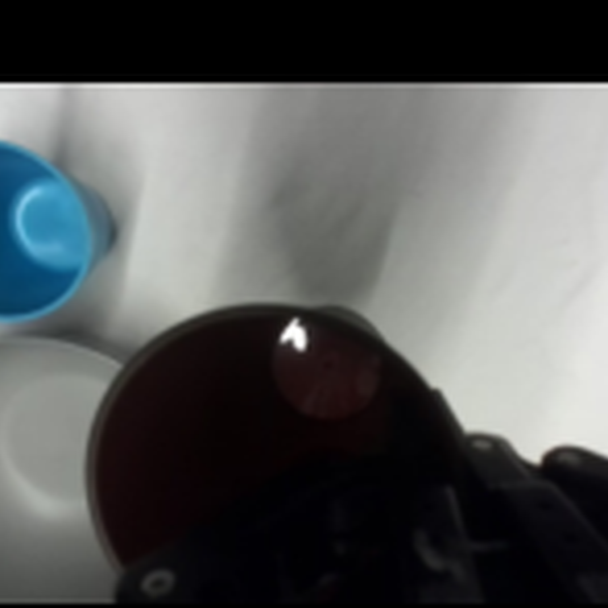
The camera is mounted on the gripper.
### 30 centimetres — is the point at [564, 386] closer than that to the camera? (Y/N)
N

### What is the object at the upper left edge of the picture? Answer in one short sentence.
It is a blue cup.

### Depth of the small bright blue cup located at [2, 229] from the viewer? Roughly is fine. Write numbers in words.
Thirty centimetres

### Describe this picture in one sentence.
A black robot gripper is at a dark reddish-brown cup, with a blue cup and a pale grey or white dish or cup to the left on a whitish surface.

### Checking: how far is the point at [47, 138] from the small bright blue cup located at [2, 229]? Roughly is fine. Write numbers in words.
Six centimetres

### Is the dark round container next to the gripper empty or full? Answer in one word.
Empty

